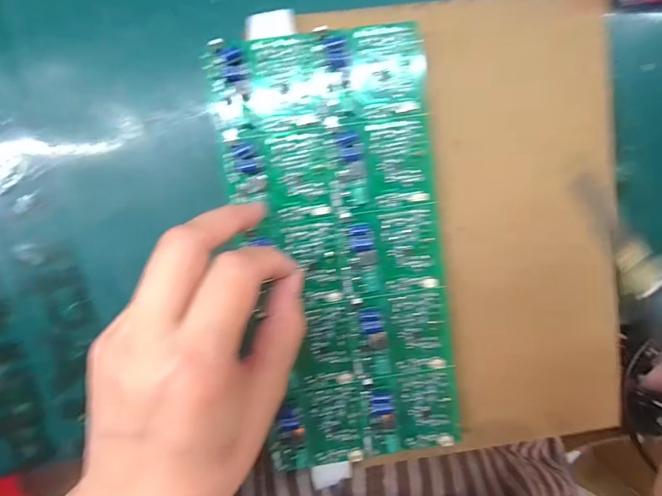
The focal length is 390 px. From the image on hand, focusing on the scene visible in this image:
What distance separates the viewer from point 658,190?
22.7cm

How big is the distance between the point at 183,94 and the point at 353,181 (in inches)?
4.03

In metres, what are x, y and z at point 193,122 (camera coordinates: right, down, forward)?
(-0.074, -0.068, 0.211)

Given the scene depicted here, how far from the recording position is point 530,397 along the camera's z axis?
237 millimetres

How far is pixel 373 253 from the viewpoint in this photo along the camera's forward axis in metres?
0.208

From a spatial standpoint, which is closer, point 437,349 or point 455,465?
point 437,349

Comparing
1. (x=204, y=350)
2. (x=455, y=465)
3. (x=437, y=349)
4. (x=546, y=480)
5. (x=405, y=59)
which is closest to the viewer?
(x=204, y=350)

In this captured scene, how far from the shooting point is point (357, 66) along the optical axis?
0.640 ft

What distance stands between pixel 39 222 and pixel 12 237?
0.016m

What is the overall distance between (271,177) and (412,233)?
0.262 ft

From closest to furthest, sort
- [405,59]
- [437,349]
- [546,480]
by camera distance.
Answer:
[405,59], [437,349], [546,480]

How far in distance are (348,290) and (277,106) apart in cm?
10.1

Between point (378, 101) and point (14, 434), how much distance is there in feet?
0.899

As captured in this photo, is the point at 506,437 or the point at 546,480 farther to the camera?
the point at 546,480

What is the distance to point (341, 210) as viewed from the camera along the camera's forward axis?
0.666 ft

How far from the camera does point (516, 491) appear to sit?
289mm

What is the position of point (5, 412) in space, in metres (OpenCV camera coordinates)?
(-0.183, 0.093, 0.221)

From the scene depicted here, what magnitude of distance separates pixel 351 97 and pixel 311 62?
26 millimetres

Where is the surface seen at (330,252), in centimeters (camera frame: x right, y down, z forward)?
(0.0, 0.2, 20.6)

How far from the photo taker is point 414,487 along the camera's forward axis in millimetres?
268

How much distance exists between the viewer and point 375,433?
219 mm

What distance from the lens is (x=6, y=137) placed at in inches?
7.88
